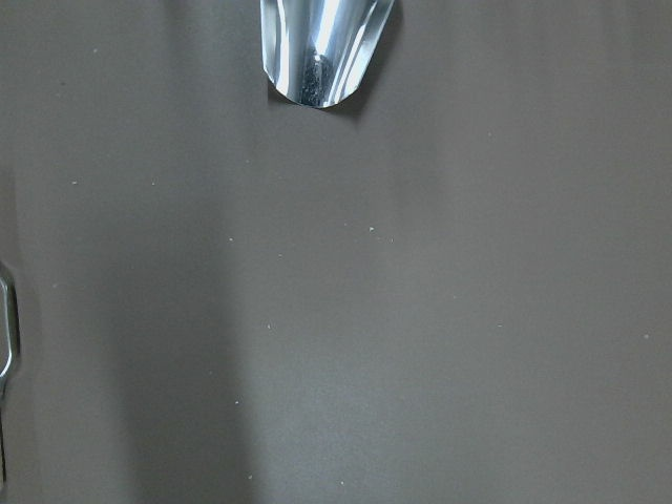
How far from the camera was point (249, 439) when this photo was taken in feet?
1.160

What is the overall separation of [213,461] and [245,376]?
6.6 cm

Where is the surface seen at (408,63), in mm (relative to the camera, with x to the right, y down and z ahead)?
(53, -138, 358)

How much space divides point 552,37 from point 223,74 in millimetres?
246

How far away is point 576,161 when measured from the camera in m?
0.364

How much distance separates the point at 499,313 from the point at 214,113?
0.837 ft

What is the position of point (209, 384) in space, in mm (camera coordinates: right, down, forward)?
(-93, 97, 352)

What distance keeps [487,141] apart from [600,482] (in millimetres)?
271

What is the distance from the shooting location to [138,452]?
35.0 cm

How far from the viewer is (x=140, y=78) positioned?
34.9 cm

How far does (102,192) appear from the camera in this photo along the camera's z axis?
34.8 cm

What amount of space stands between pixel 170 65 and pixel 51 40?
0.086 meters

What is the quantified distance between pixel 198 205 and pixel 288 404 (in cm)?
15.9

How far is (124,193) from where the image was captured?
1.143 ft

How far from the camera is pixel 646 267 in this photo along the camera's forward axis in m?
0.367

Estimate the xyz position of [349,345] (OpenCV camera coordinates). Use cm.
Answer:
(0.9, 7.0, 35.7)

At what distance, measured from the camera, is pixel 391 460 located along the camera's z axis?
0.359 m

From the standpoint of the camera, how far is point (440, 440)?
360 millimetres
